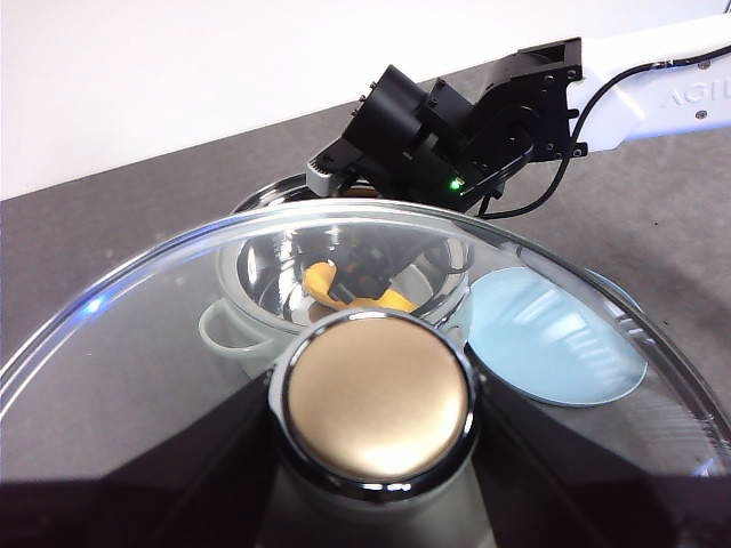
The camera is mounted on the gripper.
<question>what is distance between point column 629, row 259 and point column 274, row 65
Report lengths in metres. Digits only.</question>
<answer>0.616</answer>
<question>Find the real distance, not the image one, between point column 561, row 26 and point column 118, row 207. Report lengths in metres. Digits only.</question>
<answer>0.970</answer>
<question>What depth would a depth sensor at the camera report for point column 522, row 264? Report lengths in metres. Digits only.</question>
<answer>0.189</answer>
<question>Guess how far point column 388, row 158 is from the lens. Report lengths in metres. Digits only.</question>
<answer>0.386</answer>
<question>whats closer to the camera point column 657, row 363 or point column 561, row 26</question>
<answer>point column 657, row 363</answer>
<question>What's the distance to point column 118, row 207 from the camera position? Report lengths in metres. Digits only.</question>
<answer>0.755</answer>
